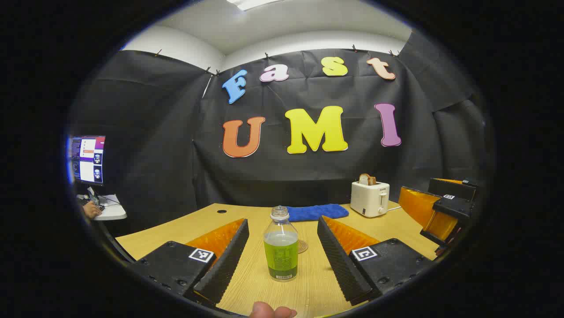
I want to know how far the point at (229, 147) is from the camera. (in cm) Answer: 79.8 cm
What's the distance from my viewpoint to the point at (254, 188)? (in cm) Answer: 73.6 cm
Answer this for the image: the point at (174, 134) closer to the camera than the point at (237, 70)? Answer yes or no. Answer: yes
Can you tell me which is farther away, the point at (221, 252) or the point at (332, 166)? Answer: the point at (332, 166)
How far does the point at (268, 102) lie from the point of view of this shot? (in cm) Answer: 81.1 cm
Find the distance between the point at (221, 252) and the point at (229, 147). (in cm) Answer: 78.8 cm
